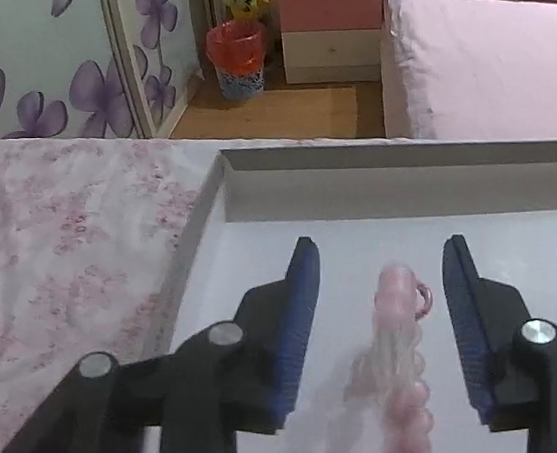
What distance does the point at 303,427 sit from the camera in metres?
0.168

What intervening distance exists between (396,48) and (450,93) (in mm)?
386

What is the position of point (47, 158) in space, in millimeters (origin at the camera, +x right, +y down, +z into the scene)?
(-202, -47, 343)

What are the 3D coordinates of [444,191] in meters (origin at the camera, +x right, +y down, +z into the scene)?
(0.094, -0.019, 0.239)

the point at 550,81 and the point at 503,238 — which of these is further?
the point at 550,81

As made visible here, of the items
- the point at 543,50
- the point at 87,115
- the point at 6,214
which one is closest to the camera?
the point at 6,214

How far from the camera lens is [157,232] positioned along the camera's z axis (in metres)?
0.265

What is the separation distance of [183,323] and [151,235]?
0.084 m

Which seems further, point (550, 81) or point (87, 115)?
point (87, 115)

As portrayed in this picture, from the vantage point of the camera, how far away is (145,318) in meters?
0.220

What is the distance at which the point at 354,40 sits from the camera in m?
1.704

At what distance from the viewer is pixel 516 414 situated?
6.4 centimetres

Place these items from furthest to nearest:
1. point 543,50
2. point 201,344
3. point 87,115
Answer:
point 87,115 > point 543,50 > point 201,344

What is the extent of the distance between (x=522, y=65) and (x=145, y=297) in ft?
3.595

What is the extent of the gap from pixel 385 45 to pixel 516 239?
4.691 feet

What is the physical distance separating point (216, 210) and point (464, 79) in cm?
90.9

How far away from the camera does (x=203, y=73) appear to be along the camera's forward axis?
203.7cm

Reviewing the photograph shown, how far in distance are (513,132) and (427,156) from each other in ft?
2.225

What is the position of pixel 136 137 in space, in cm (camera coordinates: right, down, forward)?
(-53.0, -30.1, 155.5)

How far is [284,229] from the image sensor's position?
0.250 meters

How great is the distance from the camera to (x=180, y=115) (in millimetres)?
1842

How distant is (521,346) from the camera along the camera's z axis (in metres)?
0.070
